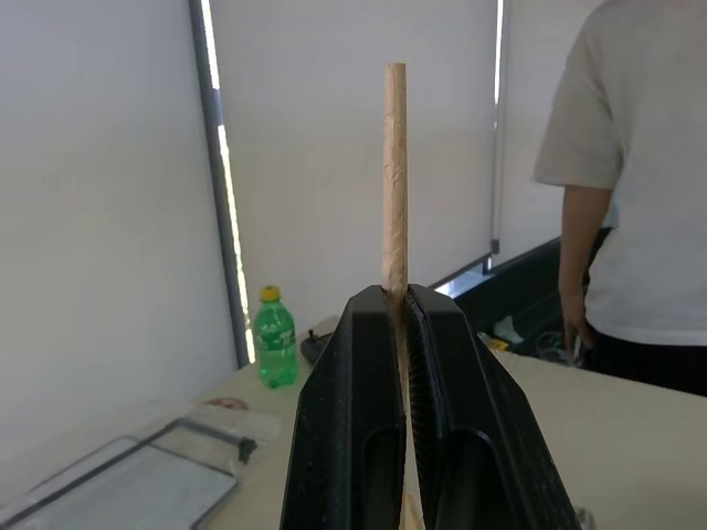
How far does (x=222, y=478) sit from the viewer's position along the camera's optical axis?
0.485m

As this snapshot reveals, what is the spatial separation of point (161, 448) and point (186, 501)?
10.2 centimetres

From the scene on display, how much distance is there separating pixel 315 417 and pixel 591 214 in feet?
2.954

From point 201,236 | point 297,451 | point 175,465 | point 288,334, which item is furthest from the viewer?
point 201,236

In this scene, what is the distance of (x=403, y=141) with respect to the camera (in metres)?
0.105

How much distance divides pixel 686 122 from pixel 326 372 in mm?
823

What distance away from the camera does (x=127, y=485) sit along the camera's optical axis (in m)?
0.477

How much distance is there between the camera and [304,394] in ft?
0.224

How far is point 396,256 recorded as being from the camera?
0.099 m

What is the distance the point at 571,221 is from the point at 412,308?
0.869m

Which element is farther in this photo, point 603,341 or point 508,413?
point 603,341

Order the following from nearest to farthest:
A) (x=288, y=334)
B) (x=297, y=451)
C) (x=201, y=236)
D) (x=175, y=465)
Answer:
(x=297, y=451) → (x=175, y=465) → (x=288, y=334) → (x=201, y=236)

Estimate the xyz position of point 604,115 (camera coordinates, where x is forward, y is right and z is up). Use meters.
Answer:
(0.761, 0.442, 0.265)

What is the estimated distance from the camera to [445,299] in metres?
0.086

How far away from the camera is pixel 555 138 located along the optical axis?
820 mm

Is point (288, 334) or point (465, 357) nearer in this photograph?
point (465, 357)

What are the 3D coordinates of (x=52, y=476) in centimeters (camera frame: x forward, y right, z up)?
(49.7, -34.9, -24.5)

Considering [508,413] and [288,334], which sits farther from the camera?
[288,334]

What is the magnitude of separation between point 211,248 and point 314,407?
917 millimetres

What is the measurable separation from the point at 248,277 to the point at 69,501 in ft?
2.079

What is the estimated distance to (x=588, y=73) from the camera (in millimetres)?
758

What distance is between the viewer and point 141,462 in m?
0.513

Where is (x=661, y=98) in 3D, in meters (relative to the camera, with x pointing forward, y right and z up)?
(0.678, 0.483, 0.263)
